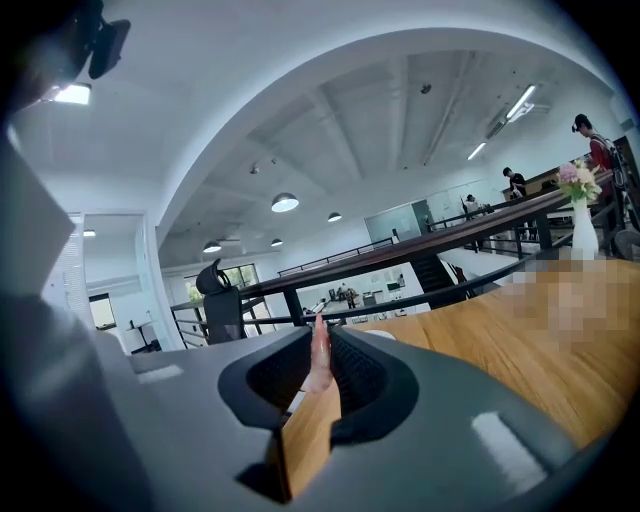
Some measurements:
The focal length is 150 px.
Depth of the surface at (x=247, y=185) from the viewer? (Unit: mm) 3664 millimetres.
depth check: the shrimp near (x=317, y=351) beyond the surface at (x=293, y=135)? No.
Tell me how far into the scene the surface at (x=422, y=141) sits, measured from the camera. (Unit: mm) 3345 millimetres.
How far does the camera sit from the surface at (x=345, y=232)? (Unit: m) 6.145 metres.
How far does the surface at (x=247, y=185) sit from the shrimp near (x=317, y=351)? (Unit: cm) 453.8 centimetres.
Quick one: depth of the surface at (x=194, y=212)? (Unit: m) 3.583 metres.
